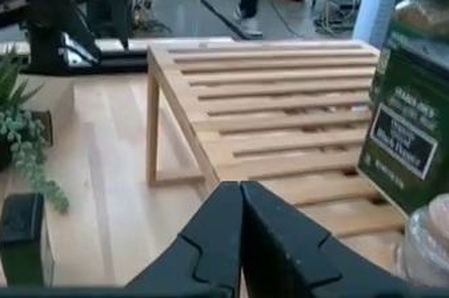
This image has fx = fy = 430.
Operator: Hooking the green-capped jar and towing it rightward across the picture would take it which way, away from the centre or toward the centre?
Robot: away from the centre
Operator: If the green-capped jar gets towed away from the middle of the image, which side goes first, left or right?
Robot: right
